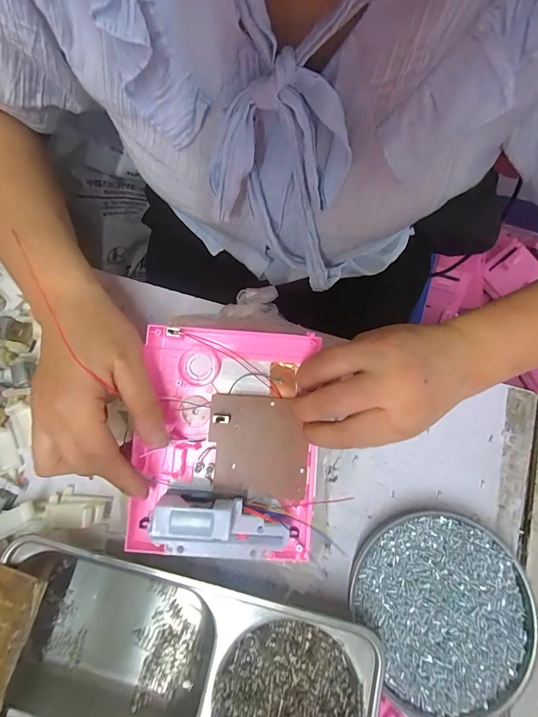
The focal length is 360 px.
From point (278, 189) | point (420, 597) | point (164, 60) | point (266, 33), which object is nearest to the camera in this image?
point (266, 33)

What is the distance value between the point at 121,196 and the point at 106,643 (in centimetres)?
82.9

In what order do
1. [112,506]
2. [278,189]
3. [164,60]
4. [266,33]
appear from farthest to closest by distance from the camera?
[112,506]
[278,189]
[164,60]
[266,33]

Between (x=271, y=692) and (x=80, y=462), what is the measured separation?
200 mm

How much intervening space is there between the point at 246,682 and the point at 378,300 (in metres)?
0.435

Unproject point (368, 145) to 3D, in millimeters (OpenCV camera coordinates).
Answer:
(61, -132, 216)

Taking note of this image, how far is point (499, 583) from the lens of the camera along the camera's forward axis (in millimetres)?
285

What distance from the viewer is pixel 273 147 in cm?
23.0

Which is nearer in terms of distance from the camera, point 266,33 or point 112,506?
point 266,33

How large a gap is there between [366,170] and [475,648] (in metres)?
0.352

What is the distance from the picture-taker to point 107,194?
30.70 inches

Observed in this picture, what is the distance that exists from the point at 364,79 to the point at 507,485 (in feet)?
1.088

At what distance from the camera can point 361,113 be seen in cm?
20.1

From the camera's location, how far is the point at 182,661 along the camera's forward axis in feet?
0.946

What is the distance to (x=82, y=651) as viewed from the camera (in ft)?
0.966

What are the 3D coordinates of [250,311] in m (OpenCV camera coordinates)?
(-0.016, -0.044, 0.321)

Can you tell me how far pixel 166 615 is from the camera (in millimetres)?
298

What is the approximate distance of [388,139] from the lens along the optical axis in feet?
0.673

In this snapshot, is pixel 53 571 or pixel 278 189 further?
pixel 53 571

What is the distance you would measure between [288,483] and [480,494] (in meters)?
0.177

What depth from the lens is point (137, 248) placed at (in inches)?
36.74

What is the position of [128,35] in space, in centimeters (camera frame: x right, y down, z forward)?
(-6.8, -15.6, 16.6)
